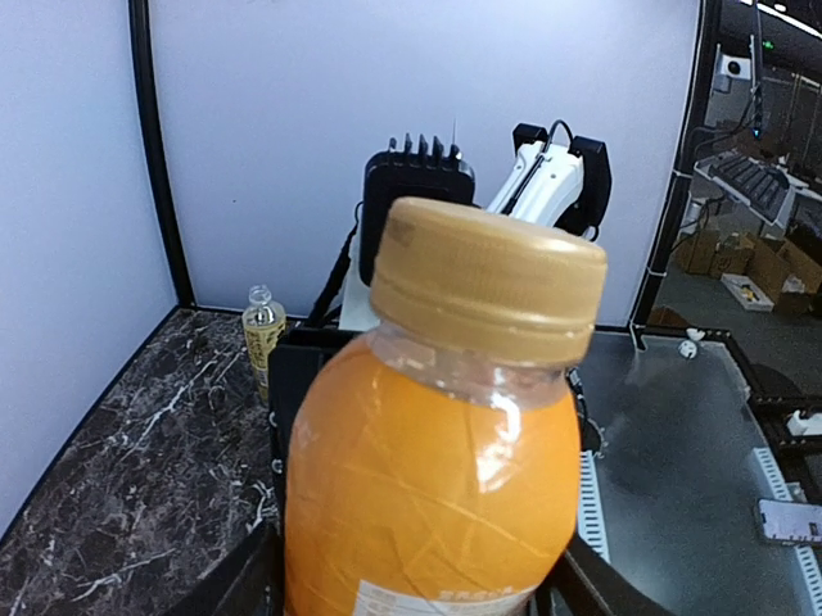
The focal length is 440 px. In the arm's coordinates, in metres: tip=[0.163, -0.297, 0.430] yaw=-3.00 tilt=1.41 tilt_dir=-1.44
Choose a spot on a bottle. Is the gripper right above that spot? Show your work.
Bottle: at (432, 493)
Going straight down, the gripper lands at: (410, 542)
Error right in the image: about 0.001 m
Error up in the image: about -0.012 m (measured parallel to the ground, though from here the point appears above the landing spot)
Image right, in the arm's axes = (cos(yaw), sin(yaw)) = (cos(-3.00), sin(-3.00)) = (-0.990, -0.141)
Image up, in the arm's axes = (-sin(yaw), cos(yaw)) = (0.141, -0.990)
Move = error right * image right + error up * image up = 0.001 * (-0.990, -0.141) + (-0.012) * (0.141, -0.990) = (-0.003, 0.012) m
New position = tip + move = (0.163, -0.297) + (-0.003, 0.012) = (0.160, -0.285) m
Length of the move = sqrt((-0.003)^2 + 0.012^2) = 0.012 m
Lined up (within 0.02 m)? 0.012 < 0.02, so yes
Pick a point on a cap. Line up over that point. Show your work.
Cap: at (501, 288)
Going straight down, the gripper lands at: (410, 542)
Error right in the image: about 0.010 m
Error up in the image: about 0.004 m
Image right, in the arm's axes = (cos(yaw), sin(yaw)) = (cos(-3.00), sin(-3.00)) = (-0.990, -0.141)
Image up, in the arm's axes = (-sin(yaw), cos(yaw)) = (0.141, -0.990)
Move = error right * image right + error up * image up = 0.010 * (-0.990, -0.141) + 0.004 * (0.141, -0.990) = (-0.009, -0.005) m
New position = tip + move = (0.163, -0.297) + (-0.009, -0.005) = (0.154, -0.302) m
Length of the move = sqrt((-0.009)^2 + (-0.005)^2) = 0.010 m
Lined up already (within 0.02 m)? 0.010 < 0.02, so yes
